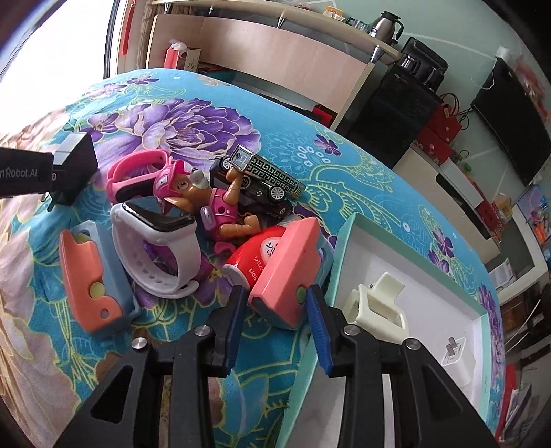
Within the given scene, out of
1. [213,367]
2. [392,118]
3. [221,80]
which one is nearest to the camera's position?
[213,367]

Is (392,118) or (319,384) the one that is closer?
(319,384)

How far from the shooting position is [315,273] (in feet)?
0.425

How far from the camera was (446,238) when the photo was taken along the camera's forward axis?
0.908 ft

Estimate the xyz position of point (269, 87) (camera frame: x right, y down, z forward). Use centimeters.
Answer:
(-4.0, -111.2, 128.4)

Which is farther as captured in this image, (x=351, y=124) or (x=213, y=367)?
(x=351, y=124)

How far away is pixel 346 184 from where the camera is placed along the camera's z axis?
0.783 ft

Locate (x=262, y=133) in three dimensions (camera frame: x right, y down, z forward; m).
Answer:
(-0.015, -0.130, 0.244)

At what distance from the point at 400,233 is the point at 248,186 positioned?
0.643ft

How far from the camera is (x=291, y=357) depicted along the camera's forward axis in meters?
0.116

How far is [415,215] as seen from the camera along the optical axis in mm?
268

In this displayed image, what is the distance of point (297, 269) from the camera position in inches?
4.62

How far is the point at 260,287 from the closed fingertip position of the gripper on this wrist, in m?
0.023

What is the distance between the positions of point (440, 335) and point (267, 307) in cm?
20.9

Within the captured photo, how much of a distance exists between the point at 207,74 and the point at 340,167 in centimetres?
139.1

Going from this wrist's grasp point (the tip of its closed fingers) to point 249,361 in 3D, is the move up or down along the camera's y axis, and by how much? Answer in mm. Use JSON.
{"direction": "down", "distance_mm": 36}

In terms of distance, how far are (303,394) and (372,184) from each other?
0.868ft

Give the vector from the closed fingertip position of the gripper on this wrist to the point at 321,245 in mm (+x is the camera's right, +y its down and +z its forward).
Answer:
(30, -31, 9)

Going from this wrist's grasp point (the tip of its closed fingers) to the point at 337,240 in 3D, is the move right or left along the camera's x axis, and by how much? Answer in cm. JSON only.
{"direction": "right", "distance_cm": 5.3}

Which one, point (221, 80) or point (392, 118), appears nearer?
point (392, 118)

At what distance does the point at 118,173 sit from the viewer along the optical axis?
132 mm

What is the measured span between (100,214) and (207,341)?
0.421ft

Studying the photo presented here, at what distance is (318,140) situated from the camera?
10.84 inches

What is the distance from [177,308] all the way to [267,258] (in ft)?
0.205

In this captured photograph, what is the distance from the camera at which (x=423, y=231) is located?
0.838 ft

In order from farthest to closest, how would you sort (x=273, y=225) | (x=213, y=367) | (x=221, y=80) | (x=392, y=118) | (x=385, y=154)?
(x=221, y=80) → (x=385, y=154) → (x=392, y=118) → (x=273, y=225) → (x=213, y=367)

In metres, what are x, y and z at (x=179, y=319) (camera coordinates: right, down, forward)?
(-0.055, 0.048, 0.107)
